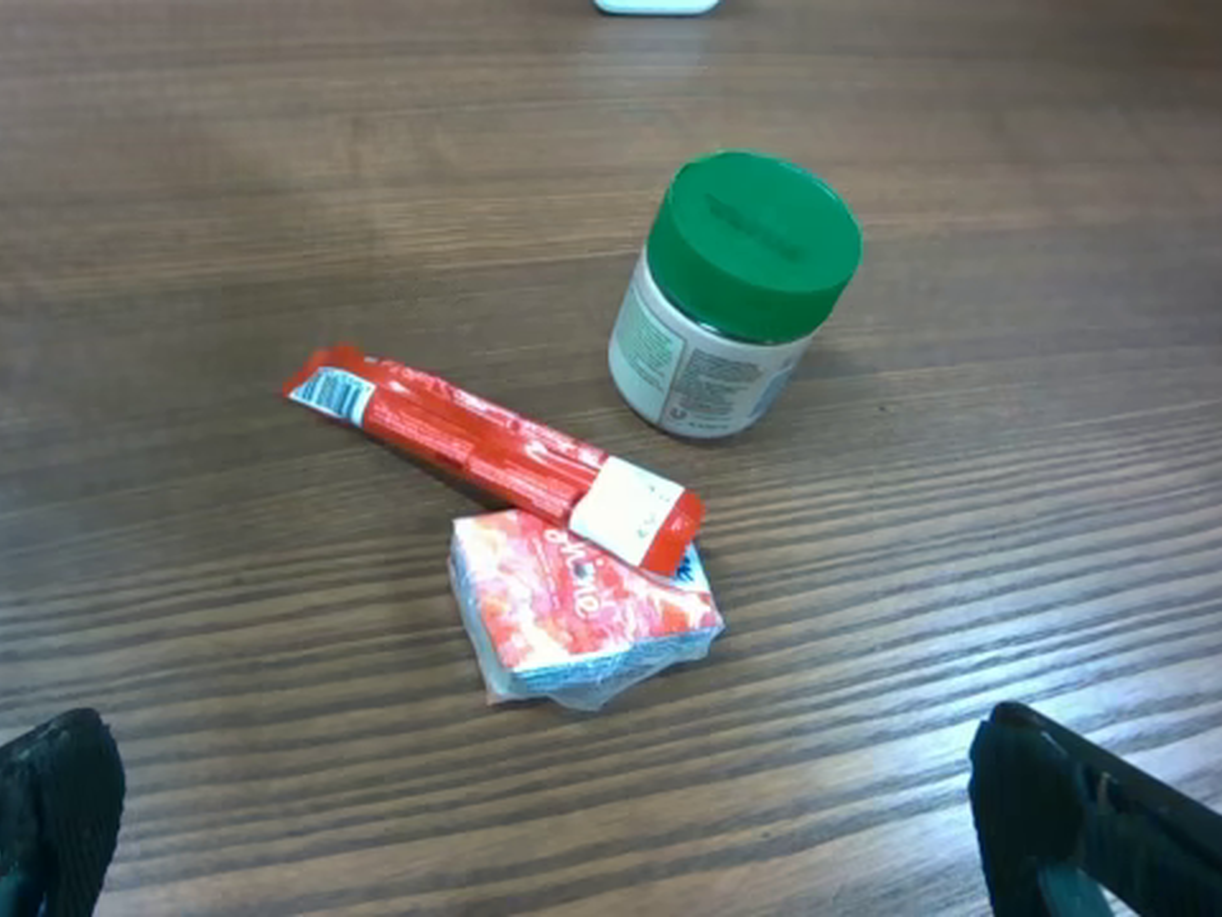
Question: The green-lidded jar at (747, 263) — how wide is it in reality?
Answer: Around 6.1 cm across.

Question: Depth to the green-lidded jar at (747, 263), please.
Answer: 25.1 cm from the camera.

Question: Give me the width of the red-and-white packet at (589, 492), please.
Answer: About 2.6 cm.

Question: Along whichever side is longest, how long is the green-lidded jar at (747, 263)?
Answer: Approximately 10.1 cm.

Question: At what distance from the camera does the red-and-white packet at (589, 492) appear?
Answer: The depth is 25.2 cm.

